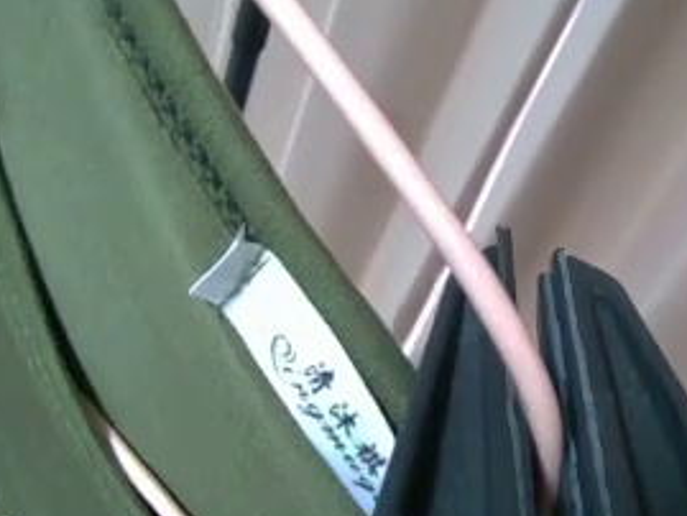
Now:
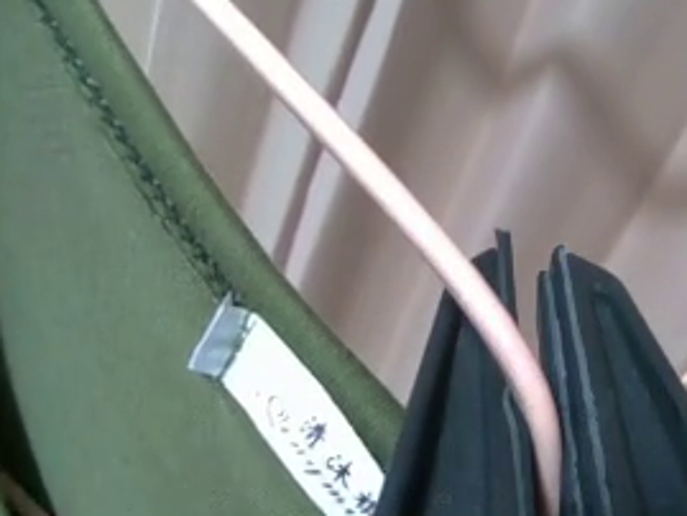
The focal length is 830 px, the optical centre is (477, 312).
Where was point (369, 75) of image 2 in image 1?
[601, 19]
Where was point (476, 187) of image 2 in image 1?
out of view
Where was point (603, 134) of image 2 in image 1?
out of view
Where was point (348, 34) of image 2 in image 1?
out of view
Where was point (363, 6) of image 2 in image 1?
out of view
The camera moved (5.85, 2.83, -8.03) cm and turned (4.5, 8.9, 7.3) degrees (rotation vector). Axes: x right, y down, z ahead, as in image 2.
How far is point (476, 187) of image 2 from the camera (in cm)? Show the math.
In image 1: out of view, so can't triangulate
Depth ≈ 69.8 cm
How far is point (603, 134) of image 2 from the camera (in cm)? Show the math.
In image 1: out of view, so can't triangulate
Depth ≈ 62.4 cm
